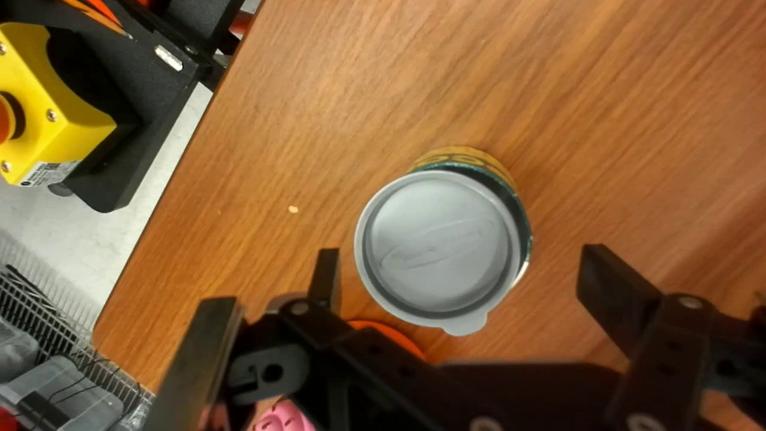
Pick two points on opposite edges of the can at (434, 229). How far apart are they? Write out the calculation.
Real size ≈ 6.5 cm
Endpoints: (381, 189), (511, 289)
Size in the image = √((511 − 381)² + (289 − 189)²) = 164 px
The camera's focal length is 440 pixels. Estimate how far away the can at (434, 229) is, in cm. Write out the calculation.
Distance from the camera = focal length × real size ÷ size in the image = 440 × 6.5 ÷ 164 = 17.4 cm
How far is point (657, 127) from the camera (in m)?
0.201
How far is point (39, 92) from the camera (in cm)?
26.3
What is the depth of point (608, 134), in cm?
20.7
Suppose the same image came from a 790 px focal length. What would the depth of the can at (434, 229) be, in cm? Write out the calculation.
Distance from the camera = focal length × real size ÷ size in the image = 790 × 6.5 ÷ 164 = 31.3 cm
